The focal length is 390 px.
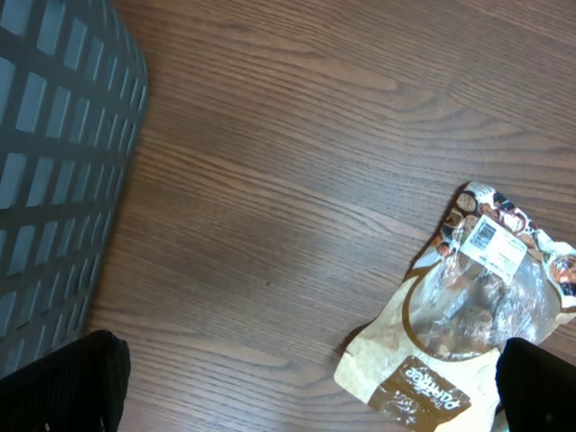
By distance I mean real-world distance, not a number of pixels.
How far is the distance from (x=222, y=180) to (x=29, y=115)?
0.622 ft

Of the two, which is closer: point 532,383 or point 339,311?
point 532,383

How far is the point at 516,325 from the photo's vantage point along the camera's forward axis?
0.330 metres

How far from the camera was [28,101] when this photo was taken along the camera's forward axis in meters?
0.185

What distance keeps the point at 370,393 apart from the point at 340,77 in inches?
11.53

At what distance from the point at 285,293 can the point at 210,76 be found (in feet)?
0.701

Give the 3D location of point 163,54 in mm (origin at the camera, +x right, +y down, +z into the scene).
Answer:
(-113, -148, 363)

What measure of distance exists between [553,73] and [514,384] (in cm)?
38.2

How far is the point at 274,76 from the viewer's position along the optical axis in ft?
1.188

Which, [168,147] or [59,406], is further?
[168,147]

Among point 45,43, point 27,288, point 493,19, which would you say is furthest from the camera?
point 493,19

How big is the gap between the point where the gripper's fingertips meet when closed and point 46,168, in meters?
0.192

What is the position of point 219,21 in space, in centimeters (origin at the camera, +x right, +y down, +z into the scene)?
(-6.3, -17.9, 36.0)

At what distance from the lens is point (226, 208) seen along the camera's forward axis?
36.9cm

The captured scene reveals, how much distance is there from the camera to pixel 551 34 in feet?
1.169

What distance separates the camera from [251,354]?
376 millimetres

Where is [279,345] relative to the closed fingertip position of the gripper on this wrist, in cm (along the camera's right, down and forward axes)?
(-1.3, 9.0, 28.0)

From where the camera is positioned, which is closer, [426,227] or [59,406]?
[59,406]

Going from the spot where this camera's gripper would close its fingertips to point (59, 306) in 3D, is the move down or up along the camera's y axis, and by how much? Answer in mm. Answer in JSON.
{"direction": "down", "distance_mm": 32}

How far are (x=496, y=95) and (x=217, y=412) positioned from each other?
406mm

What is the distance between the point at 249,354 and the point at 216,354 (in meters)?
0.031

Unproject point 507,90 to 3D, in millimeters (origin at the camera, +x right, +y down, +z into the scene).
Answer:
(210, -120, 359)

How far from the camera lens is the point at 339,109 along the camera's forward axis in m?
0.363

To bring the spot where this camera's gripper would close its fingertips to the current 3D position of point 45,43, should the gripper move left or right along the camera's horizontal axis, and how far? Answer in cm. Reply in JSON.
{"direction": "left", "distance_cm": 11.7}

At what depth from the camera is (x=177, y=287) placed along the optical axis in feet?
1.226

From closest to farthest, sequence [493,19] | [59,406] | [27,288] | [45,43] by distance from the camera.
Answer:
[59,406] < [45,43] < [27,288] < [493,19]

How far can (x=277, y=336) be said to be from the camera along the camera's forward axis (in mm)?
375
